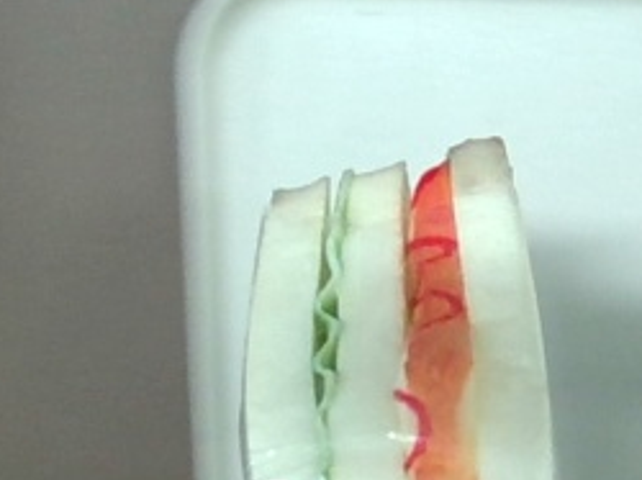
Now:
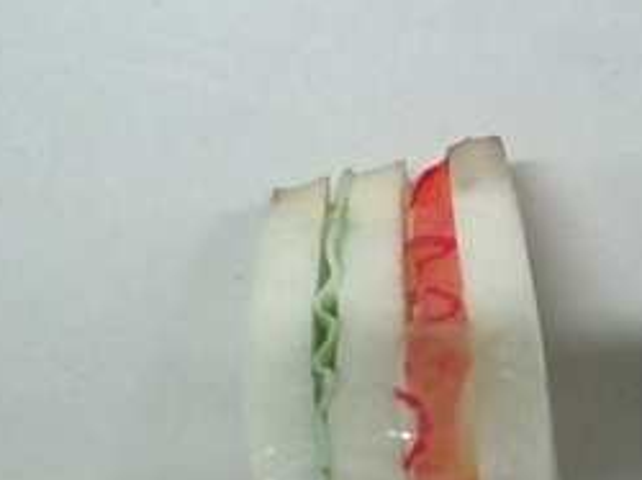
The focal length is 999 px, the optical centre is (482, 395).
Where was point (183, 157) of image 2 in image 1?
out of view
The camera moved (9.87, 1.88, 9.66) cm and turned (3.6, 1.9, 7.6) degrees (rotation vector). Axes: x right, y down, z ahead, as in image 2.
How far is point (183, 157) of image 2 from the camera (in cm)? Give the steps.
Match in image 1: out of view, so can't triangulate
Depth by eye ≈ 21.2 cm
